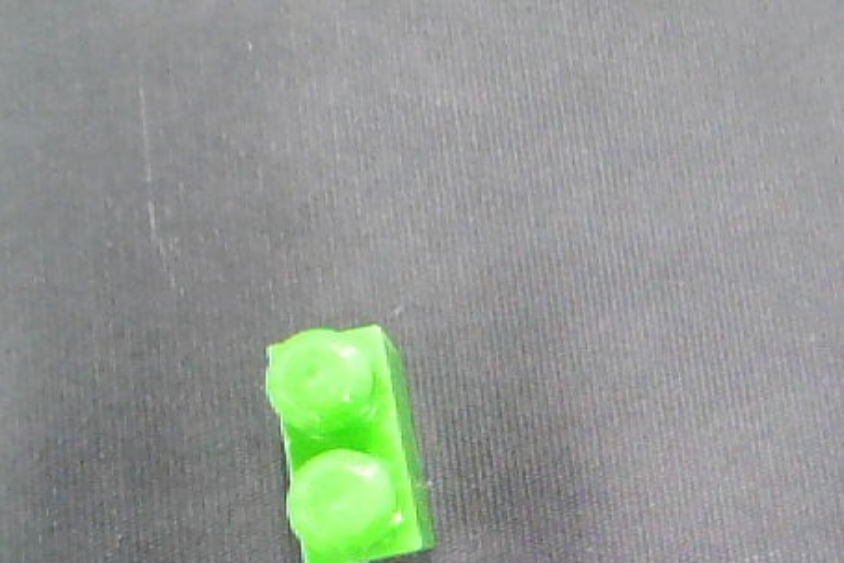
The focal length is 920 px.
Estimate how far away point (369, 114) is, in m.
0.296
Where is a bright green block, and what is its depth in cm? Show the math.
Location: (359, 506)
Edges: (323, 328), (369, 562)
Span in the image = √((369 − 323)² + (562 − 328)²) = 238 px
Actual span ≈ 6.1 cm
Distance from the camera = focal length × actual span / span in the image = 920 × 6.1 / 238 = 23.6 cm
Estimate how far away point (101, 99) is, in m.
0.293
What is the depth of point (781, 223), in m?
0.293
